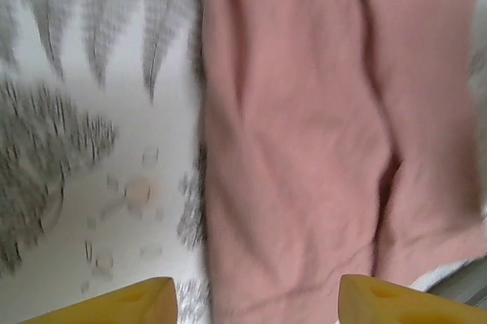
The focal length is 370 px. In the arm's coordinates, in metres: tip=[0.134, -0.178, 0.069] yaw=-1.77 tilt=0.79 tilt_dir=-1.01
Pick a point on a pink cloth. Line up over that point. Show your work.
Pink cloth: pixel (337, 26)
Spot straight below the gripper: (168, 254)
Gap right in the picture ≈ 0.092 m
Gap up in the picture ≈ 0.107 m
Picture right, in the arm's axes = (cos(yaw), sin(yaw)) = (cos(-1.77), sin(-1.77)) = (-0.198, -0.980)
Picture up, in the arm's axes = (-sin(yaw), cos(yaw)) = (0.980, -0.198)
Move = gap right × picture right + gap up × picture up = 0.092 × (-0.198, -0.980) + 0.107 × (0.980, -0.198) = (0.087, -0.111) m
Goal = tip + move = (0.134, -0.178) + (0.087, -0.111) = (0.221, -0.289) m
Length of the move = √(0.087² + (-0.111)²) = 0.141 m
Lined up already (within 0.02 m)? 0.141 ≥ 0.02, so no
